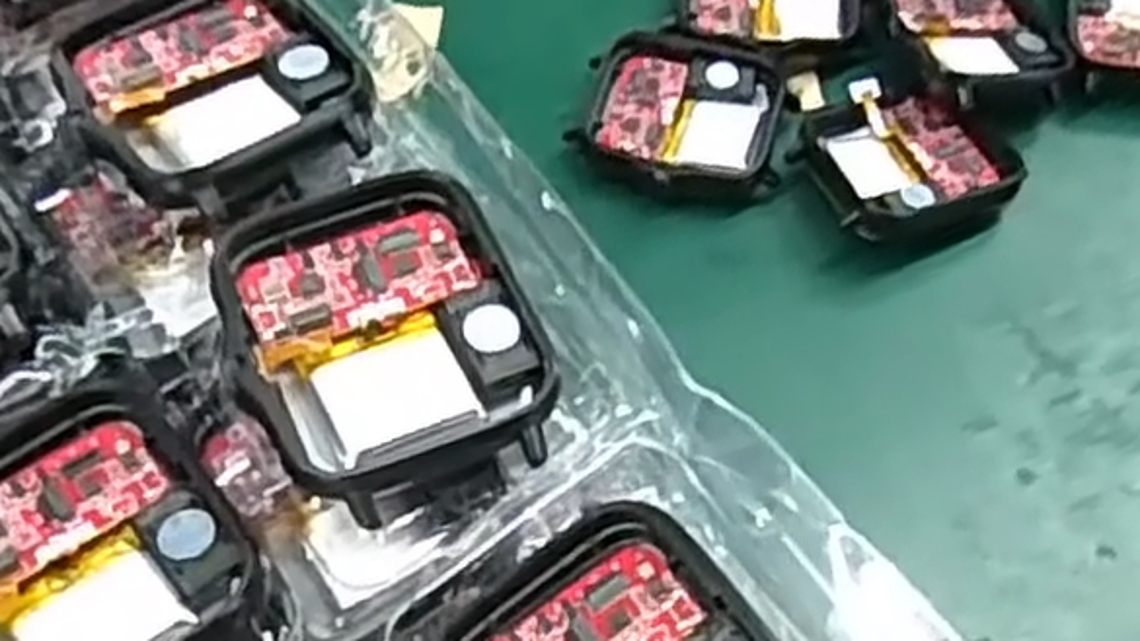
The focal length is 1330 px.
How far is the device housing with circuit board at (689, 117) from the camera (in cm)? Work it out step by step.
Endpoints: (567, 134), (778, 134)
Physical span ≈ 4.8 cm
Span in pixels = 778 - 567 = 211 px
Depth = focal length · physical span / span in pixels = 1330 · 4.8 / 211 = 30.3 cm
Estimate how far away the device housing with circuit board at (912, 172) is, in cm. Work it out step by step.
Endpoints: (802, 162), (1024, 164)
Physical span ≈ 4.9 cm
Span in pixels = √((1024 - 802)² + (164 - 162)²) = 222 px
Depth = focal length · physical span / span in pixels = 1330 · 4.9 / 222 = 29.4 cm
